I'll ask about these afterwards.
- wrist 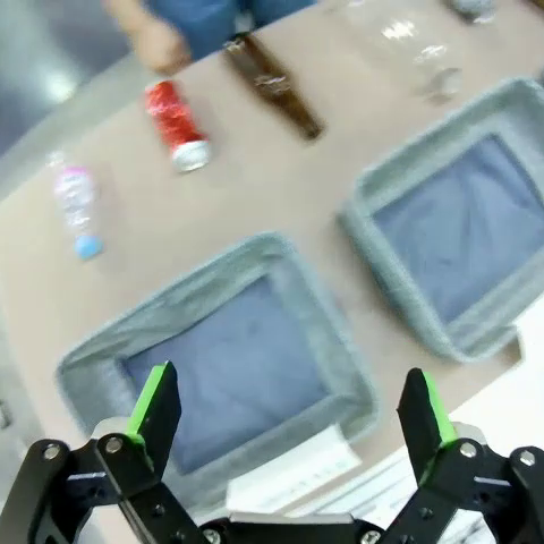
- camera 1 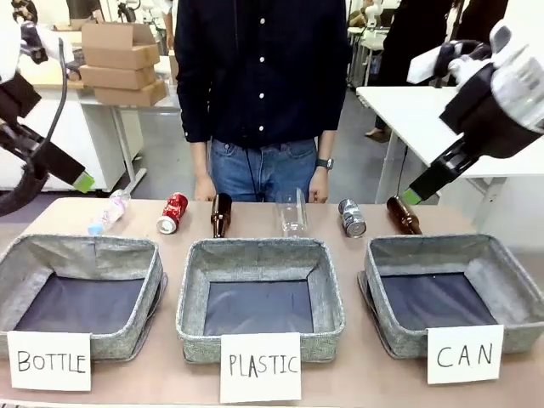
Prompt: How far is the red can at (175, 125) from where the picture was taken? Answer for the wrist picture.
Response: around 495mm

